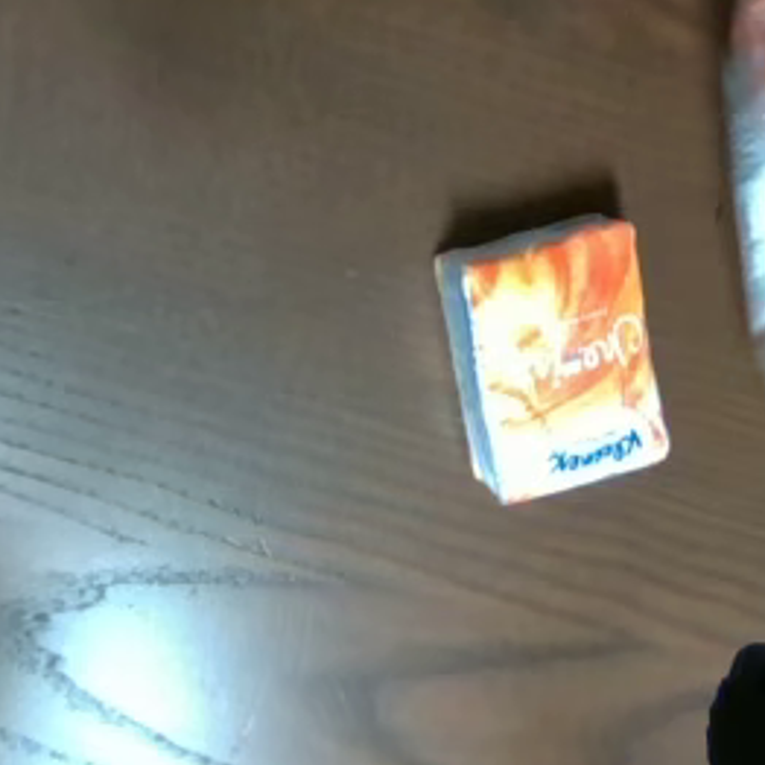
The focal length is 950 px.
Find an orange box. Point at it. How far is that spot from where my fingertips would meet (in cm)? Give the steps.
Where the fingertips would meet: at (248, 696), depth ≈ 9.5 cm
Orange box: at (538, 290), depth ≈ 25.8 cm
Forward = object depth - fingertip depth = 25.8 - 9.5 = 16.3 cm
Right of the fingertips ≈ 7.7 cm
Down from the fingertips ≈ -5.3 cm
Total distance = √(forward² + right² + down²) = √(16.3² + 7.7² + (-5.3)²) = 18.8 cm
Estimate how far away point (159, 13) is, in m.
0.26
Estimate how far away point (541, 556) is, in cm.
30.9
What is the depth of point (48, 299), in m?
0.27
